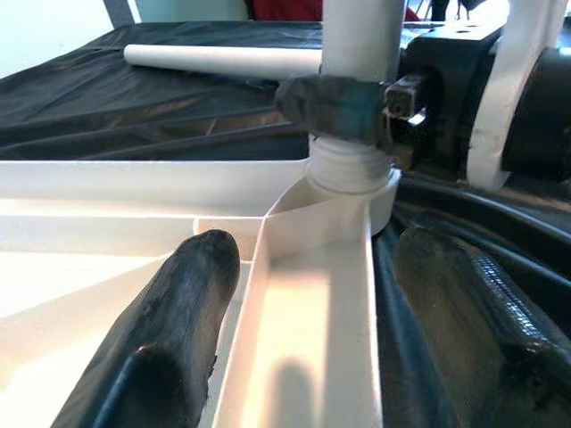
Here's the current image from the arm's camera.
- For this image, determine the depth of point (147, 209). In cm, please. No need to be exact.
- 23 centimetres
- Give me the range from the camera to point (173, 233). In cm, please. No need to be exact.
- 19 centimetres
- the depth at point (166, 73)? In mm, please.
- 445 millimetres
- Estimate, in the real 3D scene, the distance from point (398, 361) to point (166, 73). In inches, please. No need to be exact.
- 17 inches
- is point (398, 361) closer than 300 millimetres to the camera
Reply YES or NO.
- YES
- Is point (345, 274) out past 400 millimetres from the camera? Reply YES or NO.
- NO
